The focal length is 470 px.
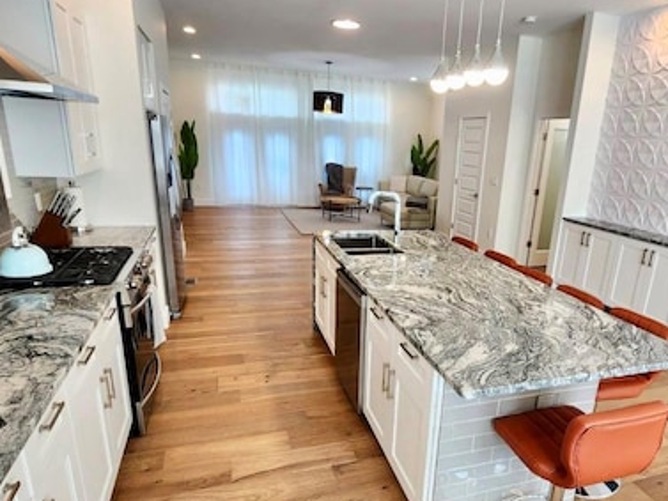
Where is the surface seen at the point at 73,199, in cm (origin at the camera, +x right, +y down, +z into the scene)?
(-168, -31, 342)

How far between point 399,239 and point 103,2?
2.42m

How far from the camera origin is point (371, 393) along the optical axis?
241cm

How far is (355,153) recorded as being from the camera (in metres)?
11.1

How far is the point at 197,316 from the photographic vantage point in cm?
427

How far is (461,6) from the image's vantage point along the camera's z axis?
4.52m

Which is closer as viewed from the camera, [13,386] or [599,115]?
[13,386]

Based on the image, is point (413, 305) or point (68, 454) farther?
point (413, 305)

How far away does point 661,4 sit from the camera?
157 inches

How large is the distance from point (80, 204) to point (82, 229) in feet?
0.57

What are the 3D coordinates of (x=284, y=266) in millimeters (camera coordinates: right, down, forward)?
(-573, 236, 5988)

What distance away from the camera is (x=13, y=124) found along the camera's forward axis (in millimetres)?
2779

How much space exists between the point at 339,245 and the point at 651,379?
2.09m

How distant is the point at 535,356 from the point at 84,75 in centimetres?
316

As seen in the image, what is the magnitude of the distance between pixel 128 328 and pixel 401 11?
4.24 m

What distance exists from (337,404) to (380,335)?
84 cm

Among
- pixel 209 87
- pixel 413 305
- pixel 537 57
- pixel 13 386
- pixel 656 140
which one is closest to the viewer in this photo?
pixel 13 386

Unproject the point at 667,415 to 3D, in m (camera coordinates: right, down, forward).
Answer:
(1.03, 0.51, 1.28)

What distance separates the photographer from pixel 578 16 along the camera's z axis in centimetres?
459

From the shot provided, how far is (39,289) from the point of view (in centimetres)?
219

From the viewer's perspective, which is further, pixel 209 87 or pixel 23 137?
pixel 209 87

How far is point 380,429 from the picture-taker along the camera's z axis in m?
2.26

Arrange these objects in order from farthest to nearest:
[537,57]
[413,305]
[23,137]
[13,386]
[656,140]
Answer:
[537,57]
[656,140]
[23,137]
[413,305]
[13,386]
